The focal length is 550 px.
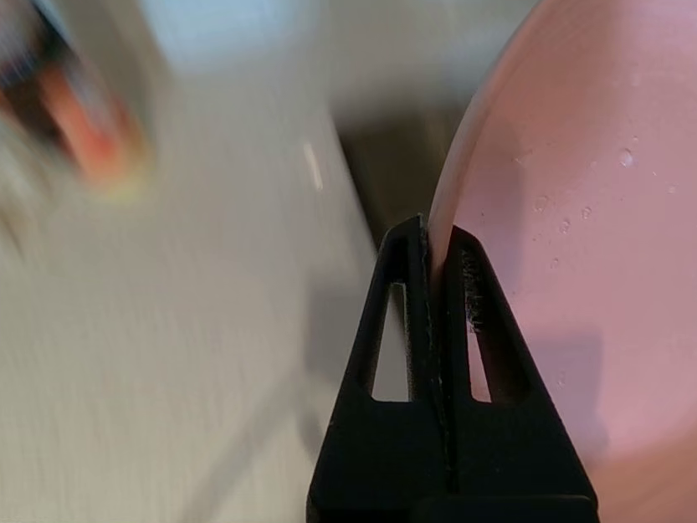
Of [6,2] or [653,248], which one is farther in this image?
[6,2]

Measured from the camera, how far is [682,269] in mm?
185

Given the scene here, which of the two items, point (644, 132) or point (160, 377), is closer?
point (644, 132)

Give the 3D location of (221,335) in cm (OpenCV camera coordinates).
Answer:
(-7.5, 4.4, 32.6)

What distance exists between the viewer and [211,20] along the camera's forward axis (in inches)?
16.55

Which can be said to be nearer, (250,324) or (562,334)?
(562,334)

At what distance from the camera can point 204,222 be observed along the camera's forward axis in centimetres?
35.8

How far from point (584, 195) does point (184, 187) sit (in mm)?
281

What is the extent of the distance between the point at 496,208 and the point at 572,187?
0.094ft

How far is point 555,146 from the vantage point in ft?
0.49

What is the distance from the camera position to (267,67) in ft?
1.34

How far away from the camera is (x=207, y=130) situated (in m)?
0.39

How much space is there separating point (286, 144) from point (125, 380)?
18.2 cm

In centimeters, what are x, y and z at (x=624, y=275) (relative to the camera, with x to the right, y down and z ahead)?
(9.1, 0.5, 17.5)

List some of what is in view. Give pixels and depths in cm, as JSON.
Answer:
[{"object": "plate", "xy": [672, 248], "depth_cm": 18.0}]

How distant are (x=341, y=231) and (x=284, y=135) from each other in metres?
0.09

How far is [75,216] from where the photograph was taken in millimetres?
372

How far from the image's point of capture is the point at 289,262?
1.115ft
